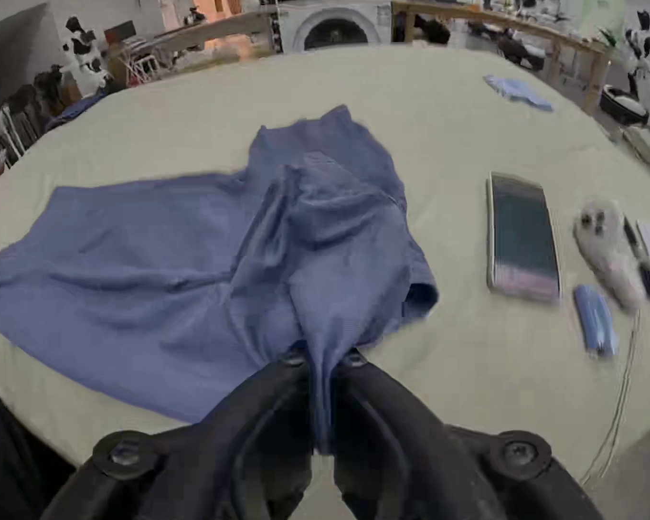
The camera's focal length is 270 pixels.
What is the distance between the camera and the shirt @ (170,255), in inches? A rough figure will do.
10in

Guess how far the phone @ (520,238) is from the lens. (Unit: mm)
228mm

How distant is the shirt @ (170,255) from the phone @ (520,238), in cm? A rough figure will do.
36cm

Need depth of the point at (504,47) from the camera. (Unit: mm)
2484mm

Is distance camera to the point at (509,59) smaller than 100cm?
No

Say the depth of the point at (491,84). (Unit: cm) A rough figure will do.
48cm

